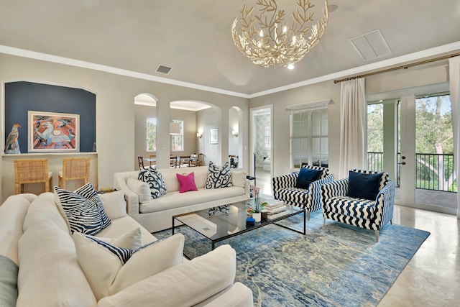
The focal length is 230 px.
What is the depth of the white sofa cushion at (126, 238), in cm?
119.9
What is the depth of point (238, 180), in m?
4.21
